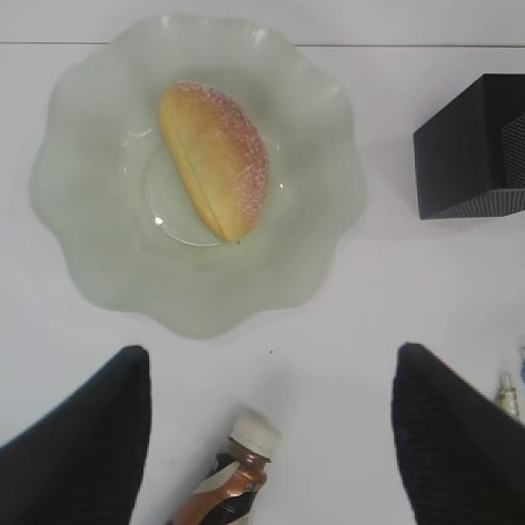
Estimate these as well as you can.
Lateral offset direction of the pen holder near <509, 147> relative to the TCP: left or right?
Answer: right
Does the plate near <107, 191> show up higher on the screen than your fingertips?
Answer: yes
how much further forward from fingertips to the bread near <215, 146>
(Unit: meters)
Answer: about 0.253 m
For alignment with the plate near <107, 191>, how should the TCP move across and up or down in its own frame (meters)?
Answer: left 0.115 m, then down 0.036 m
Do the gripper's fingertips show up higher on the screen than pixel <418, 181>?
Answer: no
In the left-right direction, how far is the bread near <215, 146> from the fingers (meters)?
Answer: left 0.034 m
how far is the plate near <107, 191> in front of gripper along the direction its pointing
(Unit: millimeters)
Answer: about 277 mm
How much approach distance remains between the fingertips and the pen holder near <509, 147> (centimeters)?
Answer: about 32.3 cm
